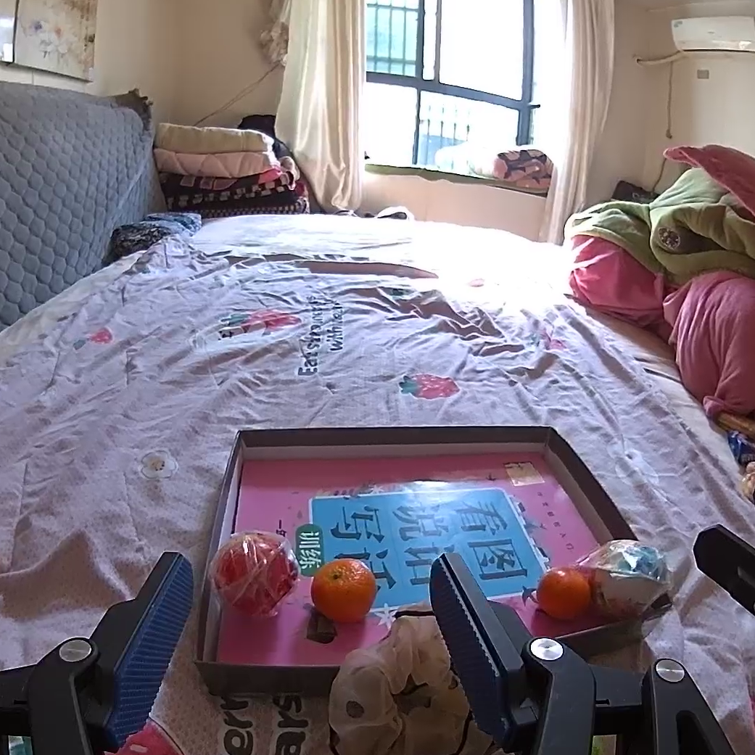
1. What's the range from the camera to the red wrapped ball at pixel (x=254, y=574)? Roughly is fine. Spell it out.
Twenty-two centimetres
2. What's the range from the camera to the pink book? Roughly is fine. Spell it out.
Thirty-seven centimetres
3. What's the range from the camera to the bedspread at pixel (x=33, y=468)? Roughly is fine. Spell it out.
Thirty-six centimetres
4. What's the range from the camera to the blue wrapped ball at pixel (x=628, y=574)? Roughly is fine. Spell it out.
Twenty-one centimetres
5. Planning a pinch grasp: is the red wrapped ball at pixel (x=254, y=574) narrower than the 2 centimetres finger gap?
No
